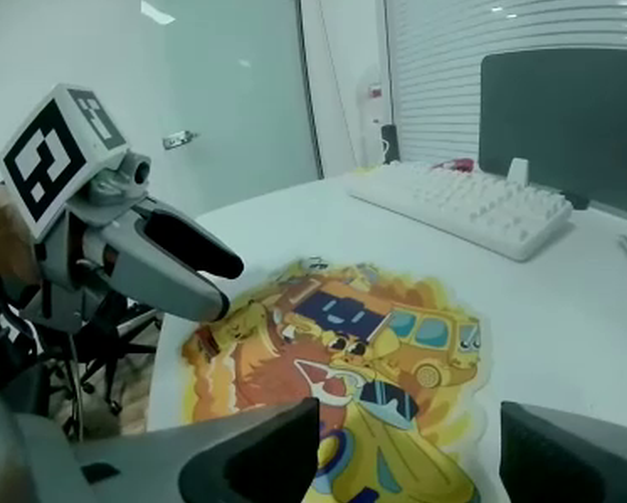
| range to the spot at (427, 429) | 9.7 centimeters. |
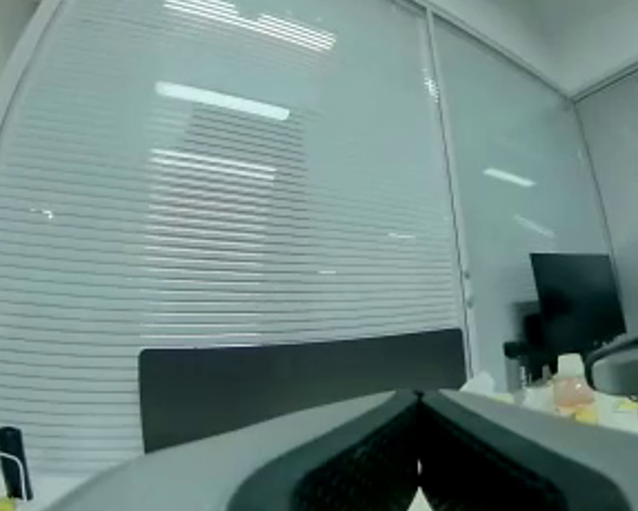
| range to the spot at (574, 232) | 134.1 centimeters. |
